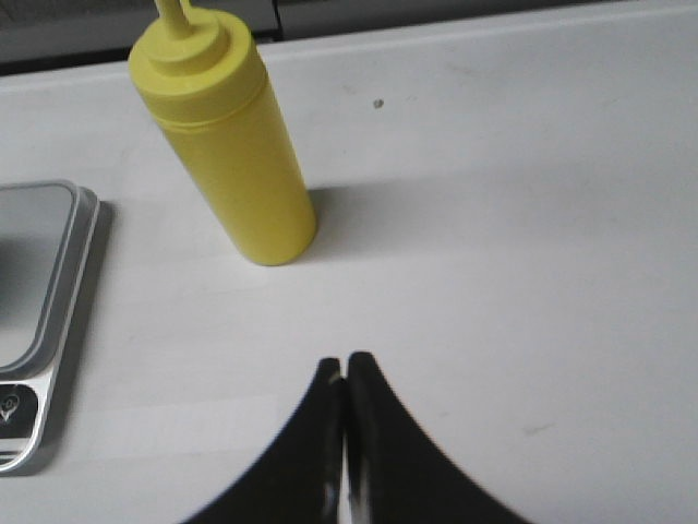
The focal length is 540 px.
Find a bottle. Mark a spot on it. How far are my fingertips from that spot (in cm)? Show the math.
Where the fingertips would meet: at (359, 396), depth ≈ 11.7 cm
Bottle: at (200, 76), depth ≈ 24.1 cm
Ahead = object depth − fingertip depth = 24.1 − 11.7 = 12.4 cm
Right of the fingertips ≈ -6.8 cm
Down from the fingertips ≈ -10.9 cm
Total distance = √(ahead² + right² + down²) = √(12.4² + (-6.8)² + (-10.9)²) = 17.9 cm
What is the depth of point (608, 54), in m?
0.44
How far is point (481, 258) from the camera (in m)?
0.36
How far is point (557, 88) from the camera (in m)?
0.42
